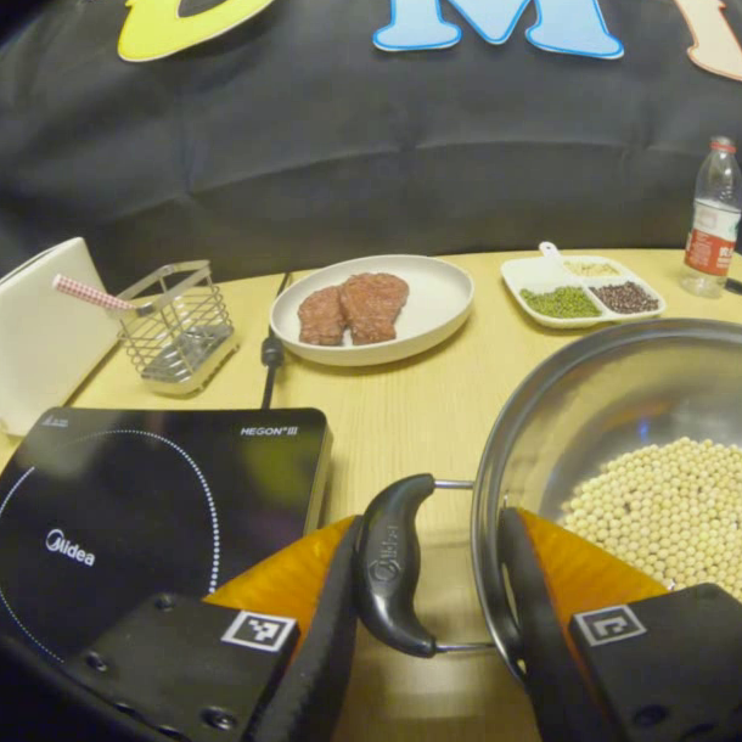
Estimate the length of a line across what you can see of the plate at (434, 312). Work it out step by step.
Actual span: about 21.7 cm
Opposite edges: (270, 325), (472, 296)
Span in the image = sqrt((472 - 270)^2 + (325 - 296)^2) = 204 px
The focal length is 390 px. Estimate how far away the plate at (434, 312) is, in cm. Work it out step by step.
Depth = focal length * actual span / span in the image = 390 * 21.7 / 204 = 41.5 cm
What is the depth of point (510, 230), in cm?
53.7
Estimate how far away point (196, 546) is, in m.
0.129
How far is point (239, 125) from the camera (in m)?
0.400
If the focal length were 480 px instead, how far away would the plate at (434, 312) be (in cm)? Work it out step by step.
Depth = focal length * actual span / span in the image = 480 * 21.7 / 204 = 51.1 cm
